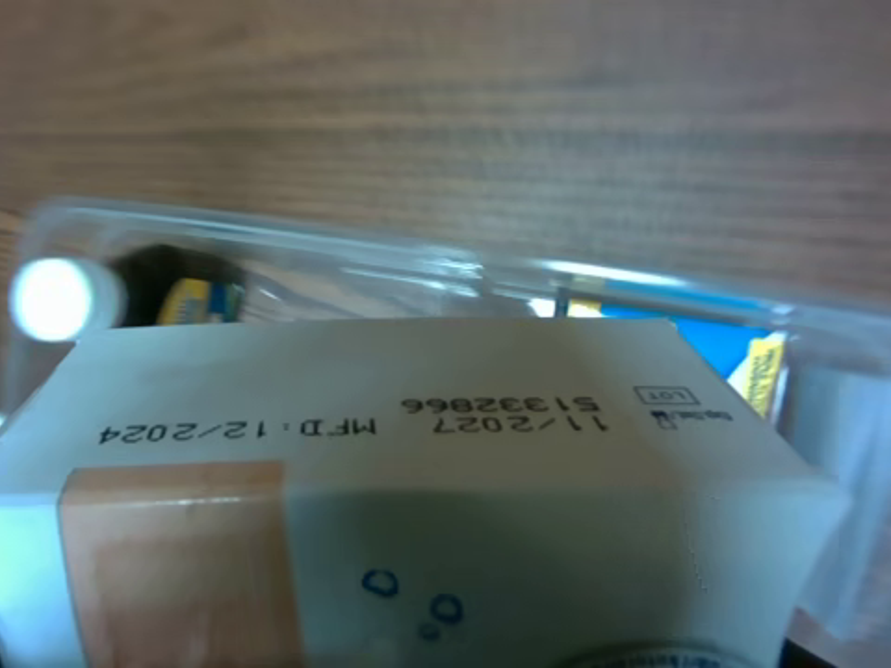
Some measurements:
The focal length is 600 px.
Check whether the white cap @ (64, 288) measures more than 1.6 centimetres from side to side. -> Yes.
